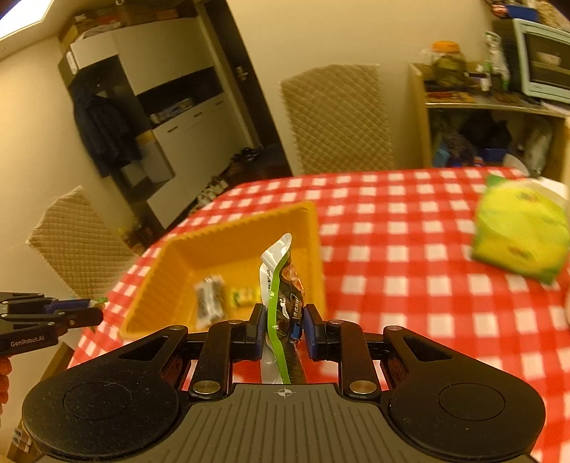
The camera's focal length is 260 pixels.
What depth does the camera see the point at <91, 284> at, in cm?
approx. 112.0 centimeters
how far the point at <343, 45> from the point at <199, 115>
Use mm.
approx. 1932 millimeters
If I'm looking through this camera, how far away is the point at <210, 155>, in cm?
approx. 260.7 centimeters
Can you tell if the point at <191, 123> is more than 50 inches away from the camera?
yes
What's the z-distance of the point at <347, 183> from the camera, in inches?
approx. 20.3 inches
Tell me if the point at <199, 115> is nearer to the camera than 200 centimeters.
no
